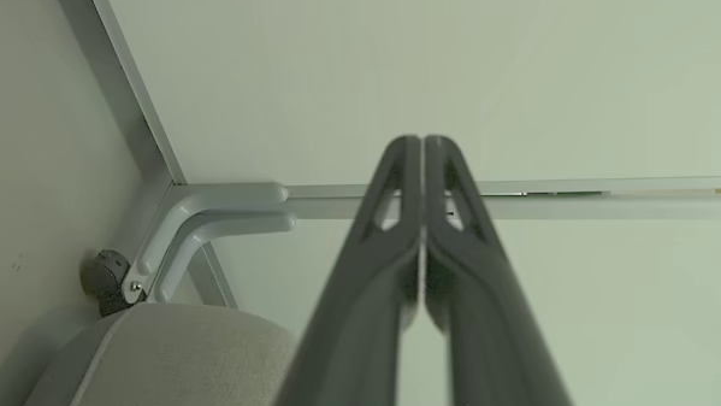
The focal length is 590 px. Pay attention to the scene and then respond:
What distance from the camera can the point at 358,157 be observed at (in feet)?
2.856

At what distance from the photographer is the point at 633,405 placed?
1276 mm

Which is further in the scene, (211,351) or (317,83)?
(317,83)

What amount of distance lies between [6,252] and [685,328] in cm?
107.1

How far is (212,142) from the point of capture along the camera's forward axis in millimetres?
878

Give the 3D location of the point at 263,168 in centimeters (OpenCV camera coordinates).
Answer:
(-14.5, -5.4, 90.6)

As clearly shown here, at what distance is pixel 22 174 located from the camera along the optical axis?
27.71 inches

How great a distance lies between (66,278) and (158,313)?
154 millimetres

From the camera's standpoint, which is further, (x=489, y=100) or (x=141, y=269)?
(x=141, y=269)

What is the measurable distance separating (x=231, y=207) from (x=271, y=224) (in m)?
0.070

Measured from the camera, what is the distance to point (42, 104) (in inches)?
28.58

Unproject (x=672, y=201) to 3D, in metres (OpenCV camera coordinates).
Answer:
(0.466, 0.000, 0.856)

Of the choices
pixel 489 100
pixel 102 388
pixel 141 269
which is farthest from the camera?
pixel 141 269

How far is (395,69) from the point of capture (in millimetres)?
749

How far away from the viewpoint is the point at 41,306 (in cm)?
74.7

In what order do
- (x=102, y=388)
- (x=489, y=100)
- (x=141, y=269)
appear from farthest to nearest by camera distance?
(x=141, y=269) → (x=489, y=100) → (x=102, y=388)

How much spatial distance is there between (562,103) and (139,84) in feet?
1.879

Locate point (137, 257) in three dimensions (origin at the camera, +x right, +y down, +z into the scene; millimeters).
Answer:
(-308, 73, 862)

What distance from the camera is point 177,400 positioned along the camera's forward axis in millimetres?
631

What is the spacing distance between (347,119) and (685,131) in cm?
46.4

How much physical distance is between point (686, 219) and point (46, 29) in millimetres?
931

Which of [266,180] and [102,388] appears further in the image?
[266,180]

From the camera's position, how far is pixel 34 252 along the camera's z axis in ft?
2.389
